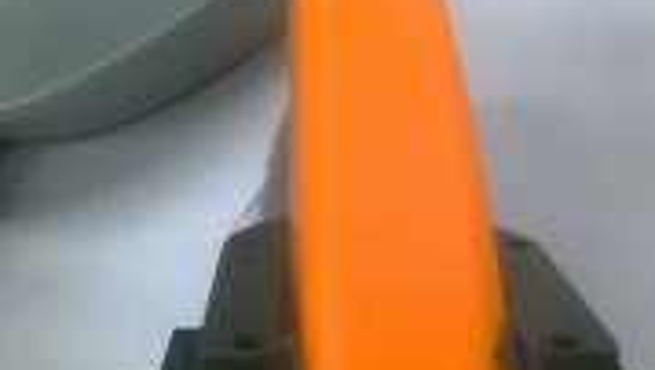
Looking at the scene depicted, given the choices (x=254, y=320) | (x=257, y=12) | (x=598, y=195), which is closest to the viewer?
(x=254, y=320)

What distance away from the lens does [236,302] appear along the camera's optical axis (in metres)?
0.084

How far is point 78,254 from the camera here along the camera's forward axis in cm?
19.3

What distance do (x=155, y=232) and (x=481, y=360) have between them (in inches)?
4.83

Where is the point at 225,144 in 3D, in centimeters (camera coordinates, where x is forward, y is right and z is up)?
(19.4, -2.5, 1.0)

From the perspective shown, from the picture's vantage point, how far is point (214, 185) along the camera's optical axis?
7.38 inches

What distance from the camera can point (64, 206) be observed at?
0.207 m

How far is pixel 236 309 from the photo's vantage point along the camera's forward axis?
82 millimetres

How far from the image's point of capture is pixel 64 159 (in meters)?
0.219

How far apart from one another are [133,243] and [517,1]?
0.104 m

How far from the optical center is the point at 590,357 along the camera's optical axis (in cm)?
7.3

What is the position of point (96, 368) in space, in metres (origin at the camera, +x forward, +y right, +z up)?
(0.169, -0.050, -0.040)

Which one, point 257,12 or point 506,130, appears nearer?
point 506,130

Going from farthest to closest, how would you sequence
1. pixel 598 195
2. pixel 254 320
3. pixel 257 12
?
pixel 257 12 → pixel 598 195 → pixel 254 320

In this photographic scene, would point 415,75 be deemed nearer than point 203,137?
Yes

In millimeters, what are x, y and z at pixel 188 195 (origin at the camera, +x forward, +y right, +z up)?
(189, -33, -3)

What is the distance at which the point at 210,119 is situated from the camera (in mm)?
203

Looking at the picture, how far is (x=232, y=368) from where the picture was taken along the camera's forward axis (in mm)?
73

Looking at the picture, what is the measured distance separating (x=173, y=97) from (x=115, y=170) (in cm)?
2.4

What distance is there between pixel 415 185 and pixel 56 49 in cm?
19.7

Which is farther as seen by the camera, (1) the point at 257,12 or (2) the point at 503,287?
(1) the point at 257,12

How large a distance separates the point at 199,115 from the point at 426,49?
121 millimetres
